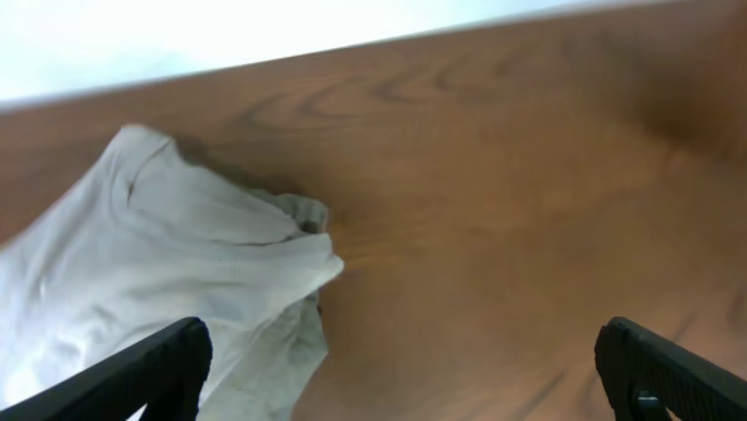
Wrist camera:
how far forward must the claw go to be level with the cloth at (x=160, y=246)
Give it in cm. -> 18.5 cm.
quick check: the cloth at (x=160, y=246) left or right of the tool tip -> Left.
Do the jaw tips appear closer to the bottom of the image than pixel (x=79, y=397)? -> No.
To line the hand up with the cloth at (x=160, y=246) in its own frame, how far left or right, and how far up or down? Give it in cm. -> 18.3 cm left, then 9.7 cm down.
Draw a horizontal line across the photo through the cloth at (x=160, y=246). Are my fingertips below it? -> Yes.
